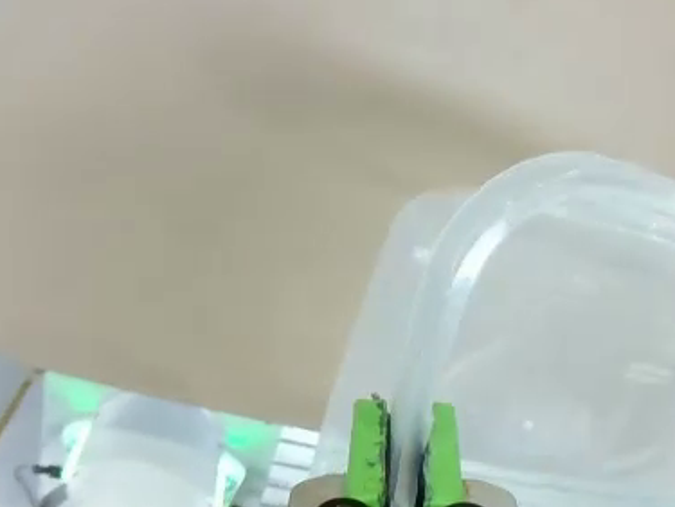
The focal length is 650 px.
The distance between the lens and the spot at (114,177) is 15.8 in.
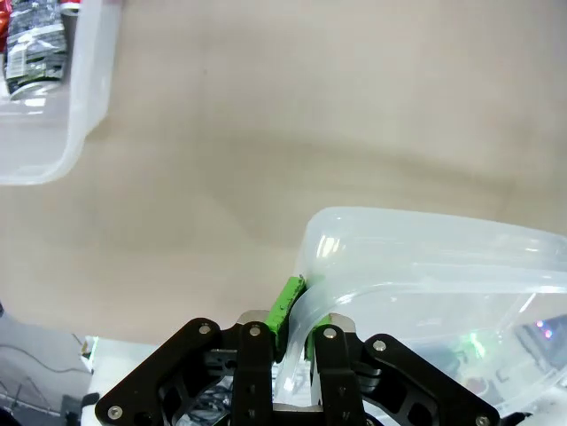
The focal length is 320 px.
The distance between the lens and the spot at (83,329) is 14.4 in.
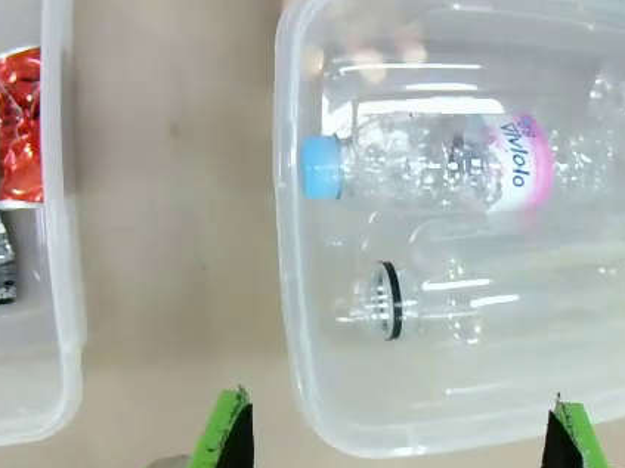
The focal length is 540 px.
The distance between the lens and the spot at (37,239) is 13.2 in.
